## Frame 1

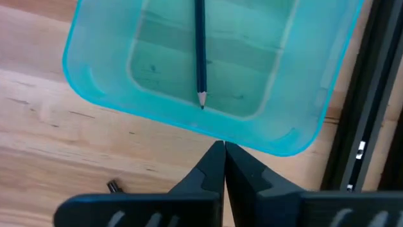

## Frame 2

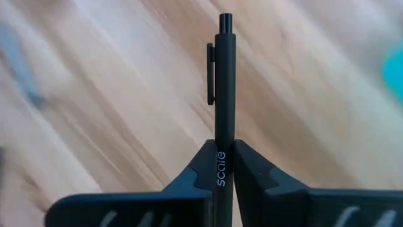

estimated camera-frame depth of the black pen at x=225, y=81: 10 cm
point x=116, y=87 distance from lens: 18 cm
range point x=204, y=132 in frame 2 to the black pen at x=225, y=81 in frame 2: 8 cm
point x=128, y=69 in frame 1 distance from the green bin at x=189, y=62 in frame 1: 5 cm
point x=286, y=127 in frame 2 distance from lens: 16 cm
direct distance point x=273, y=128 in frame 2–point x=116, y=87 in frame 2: 14 cm
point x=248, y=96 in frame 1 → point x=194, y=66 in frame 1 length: 5 cm
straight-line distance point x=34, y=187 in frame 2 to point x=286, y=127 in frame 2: 22 cm
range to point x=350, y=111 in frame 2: 16 cm
